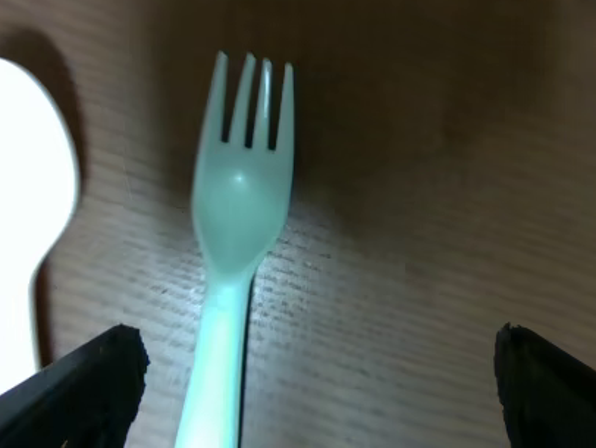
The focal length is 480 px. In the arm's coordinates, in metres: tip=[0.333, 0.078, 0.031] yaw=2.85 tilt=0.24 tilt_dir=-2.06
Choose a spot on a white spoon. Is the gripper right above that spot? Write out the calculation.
White spoon: pixel (6, 156)
Where the gripper would land: (305, 268)
Error right in the image ≈ -0.077 m
Error up in the image ≈ 0.033 m
Image right, in the arm's axes = (cos(yaw), sin(yaw)) = (cos(2.85), sin(2.85)) = (-0.958, 0.287)
Image up, in the arm's axes = (-sin(yaw), cos(yaw)) = (-0.287, -0.958)
Move = error right × image right + error up × image up = -0.077 × (-0.958, 0.287) + 0.033 × (-0.287, -0.958) = (0.064, -0.054) m
Goal = tip + move = (0.333, 0.078) + (0.064, -0.054) = (0.397, 0.024) m
Length of the move = √(0.064² + (-0.054)²) = 0.084 m
Lined up (within 0.02 m)? 0.084 ≥ 0.02, so no
